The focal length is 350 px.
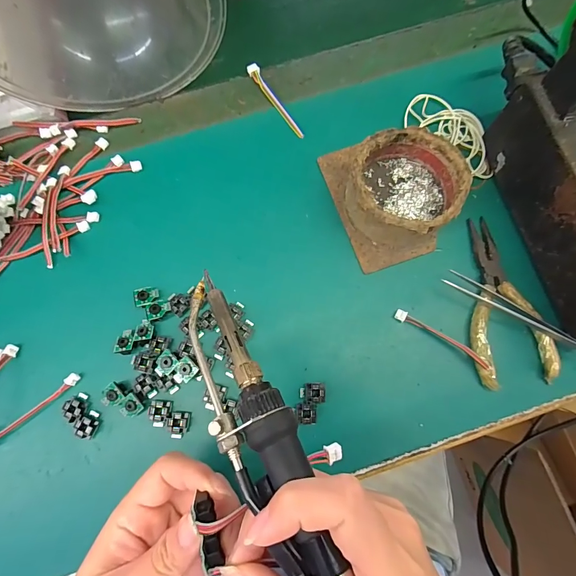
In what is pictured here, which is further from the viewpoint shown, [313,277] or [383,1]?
[383,1]

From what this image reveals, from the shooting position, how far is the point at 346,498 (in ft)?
0.392

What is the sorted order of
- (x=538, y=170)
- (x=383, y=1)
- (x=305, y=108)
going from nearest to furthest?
(x=538, y=170) < (x=305, y=108) < (x=383, y=1)

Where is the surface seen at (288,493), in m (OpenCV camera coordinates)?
(0.000, 0.073, 0.123)

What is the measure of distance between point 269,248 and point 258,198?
45mm

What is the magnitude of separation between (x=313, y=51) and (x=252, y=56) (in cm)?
5.8

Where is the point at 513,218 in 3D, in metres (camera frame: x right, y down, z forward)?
(0.183, -0.056, 0.285)

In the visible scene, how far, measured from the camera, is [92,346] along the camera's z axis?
0.275 meters

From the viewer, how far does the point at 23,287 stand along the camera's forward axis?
0.283m

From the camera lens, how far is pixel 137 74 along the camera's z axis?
30.5 cm

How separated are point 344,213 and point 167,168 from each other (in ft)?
0.511

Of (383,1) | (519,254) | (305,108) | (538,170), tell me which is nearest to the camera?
(538,170)

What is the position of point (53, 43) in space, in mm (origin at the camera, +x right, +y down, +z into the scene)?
(-177, -185, 271)

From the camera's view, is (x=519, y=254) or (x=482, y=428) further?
(x=519, y=254)

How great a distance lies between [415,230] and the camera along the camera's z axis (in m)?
0.248

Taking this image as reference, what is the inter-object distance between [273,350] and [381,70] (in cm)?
27.0

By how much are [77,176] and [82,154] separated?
24 millimetres

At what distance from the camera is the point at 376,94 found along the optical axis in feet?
1.047

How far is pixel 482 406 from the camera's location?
257 mm

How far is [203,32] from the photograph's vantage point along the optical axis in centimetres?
27.0

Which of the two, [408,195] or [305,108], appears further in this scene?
[305,108]

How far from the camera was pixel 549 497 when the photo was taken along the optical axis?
0.564 meters

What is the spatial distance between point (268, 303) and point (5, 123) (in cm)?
28.0
